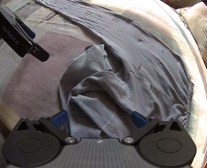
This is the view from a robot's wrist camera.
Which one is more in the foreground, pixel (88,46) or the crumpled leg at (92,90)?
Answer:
the crumpled leg at (92,90)
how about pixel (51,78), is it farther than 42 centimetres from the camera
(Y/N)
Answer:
N
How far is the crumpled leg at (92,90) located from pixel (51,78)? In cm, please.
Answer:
9.4 centimetres
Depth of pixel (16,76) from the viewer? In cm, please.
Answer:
16.5 centimetres
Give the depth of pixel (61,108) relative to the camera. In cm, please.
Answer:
16.4 centimetres
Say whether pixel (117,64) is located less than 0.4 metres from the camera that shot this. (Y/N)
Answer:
Y
